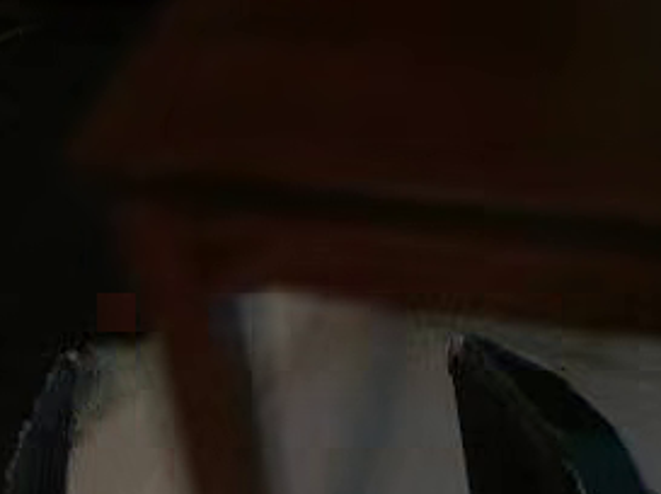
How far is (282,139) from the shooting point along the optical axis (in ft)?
1.276

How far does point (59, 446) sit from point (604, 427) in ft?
0.172

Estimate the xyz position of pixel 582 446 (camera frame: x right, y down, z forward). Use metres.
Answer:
(0.020, 0.017, 0.086)

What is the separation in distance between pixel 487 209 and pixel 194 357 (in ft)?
0.553

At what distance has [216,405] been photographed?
488mm

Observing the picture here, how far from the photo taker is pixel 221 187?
384mm

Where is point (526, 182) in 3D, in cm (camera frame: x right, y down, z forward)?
(6.7, -2.2, 36.2)

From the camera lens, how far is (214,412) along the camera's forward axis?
0.492 m

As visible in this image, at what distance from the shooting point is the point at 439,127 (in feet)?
1.271

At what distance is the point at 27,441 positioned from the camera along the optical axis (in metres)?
0.086

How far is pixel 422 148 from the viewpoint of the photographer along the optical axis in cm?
37.8

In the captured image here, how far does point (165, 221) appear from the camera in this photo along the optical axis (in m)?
0.404

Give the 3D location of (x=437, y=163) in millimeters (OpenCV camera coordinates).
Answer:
(37, -30, 372)

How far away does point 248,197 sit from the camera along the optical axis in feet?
1.261
